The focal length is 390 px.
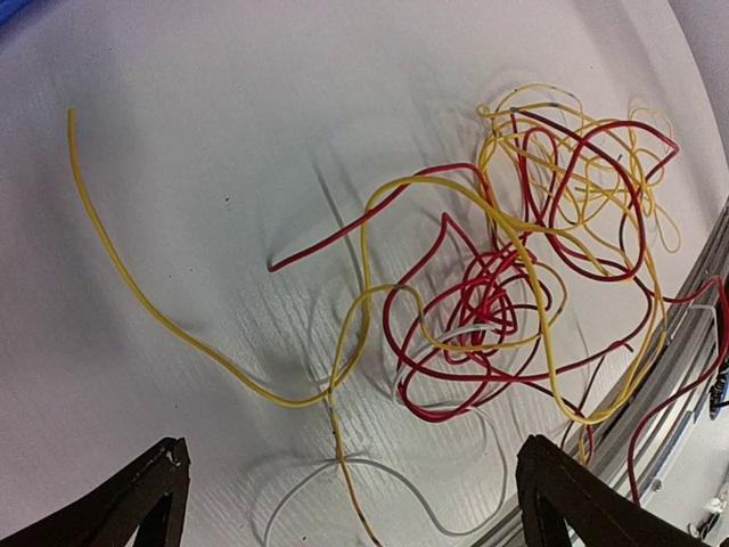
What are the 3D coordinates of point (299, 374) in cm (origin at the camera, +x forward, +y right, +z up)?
(13.2, -1.9, -3.7)

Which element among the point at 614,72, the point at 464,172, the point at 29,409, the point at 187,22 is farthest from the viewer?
the point at 614,72

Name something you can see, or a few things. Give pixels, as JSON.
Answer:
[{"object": "cables", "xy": [502, 307]}]

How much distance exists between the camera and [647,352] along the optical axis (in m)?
0.23

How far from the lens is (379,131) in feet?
0.48

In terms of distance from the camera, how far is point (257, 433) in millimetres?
126

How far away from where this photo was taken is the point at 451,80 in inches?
6.27

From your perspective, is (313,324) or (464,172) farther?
(464,172)

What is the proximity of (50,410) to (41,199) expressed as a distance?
71 mm

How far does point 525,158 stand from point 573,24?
13.9cm

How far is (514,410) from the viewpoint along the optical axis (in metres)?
0.17

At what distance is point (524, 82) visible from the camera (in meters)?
0.18

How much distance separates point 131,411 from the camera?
0.360 ft

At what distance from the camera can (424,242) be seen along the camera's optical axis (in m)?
0.15

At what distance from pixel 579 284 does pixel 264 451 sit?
17.9 centimetres

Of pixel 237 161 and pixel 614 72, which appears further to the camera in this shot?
pixel 614 72

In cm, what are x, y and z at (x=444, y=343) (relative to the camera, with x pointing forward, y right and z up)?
(15.3, 3.7, -3.1)

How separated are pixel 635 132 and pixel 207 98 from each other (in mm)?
286
